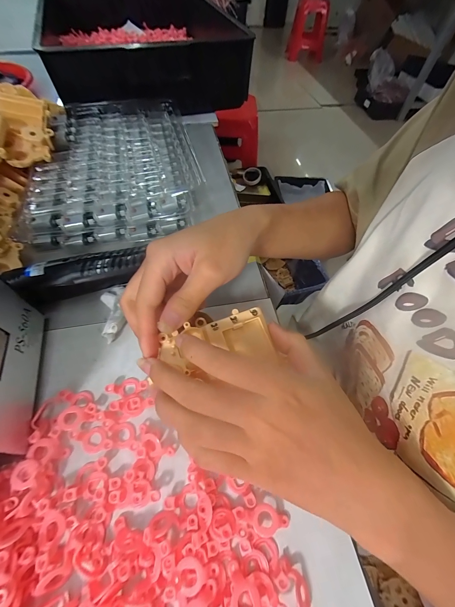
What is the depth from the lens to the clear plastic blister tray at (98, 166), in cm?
33.4
